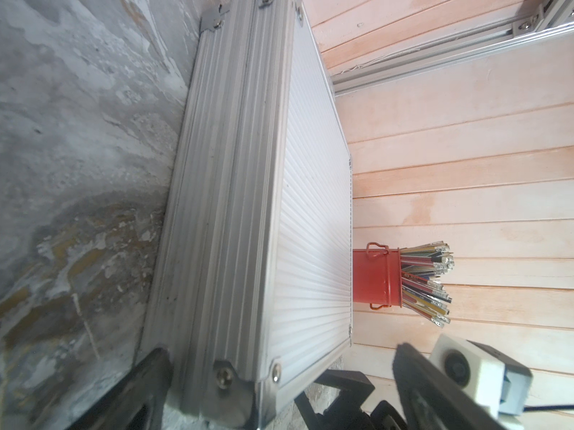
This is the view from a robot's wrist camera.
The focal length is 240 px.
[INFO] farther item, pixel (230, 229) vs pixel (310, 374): pixel (310, 374)
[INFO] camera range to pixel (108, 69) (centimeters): 10.3
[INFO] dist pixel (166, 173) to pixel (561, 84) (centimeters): 68.4
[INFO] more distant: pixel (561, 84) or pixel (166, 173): pixel (561, 84)
